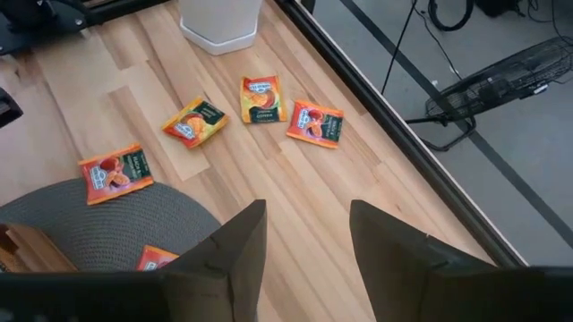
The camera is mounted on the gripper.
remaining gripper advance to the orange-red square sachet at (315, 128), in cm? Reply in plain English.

Along the gripper's pointing direction, the orange-red square sachet at (315, 128) lies ahead of the fingertips by 32.2 centimetres.

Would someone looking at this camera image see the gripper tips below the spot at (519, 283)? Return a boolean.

False.

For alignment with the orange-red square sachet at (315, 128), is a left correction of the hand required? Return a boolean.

false

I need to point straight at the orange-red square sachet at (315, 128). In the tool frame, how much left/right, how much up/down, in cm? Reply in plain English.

The sideways and vertical offset from the gripper's axis to the orange-red square sachet at (315, 128) is 3.6 centimetres right and 4.8 centimetres down.

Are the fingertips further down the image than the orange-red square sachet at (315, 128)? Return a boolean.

True.

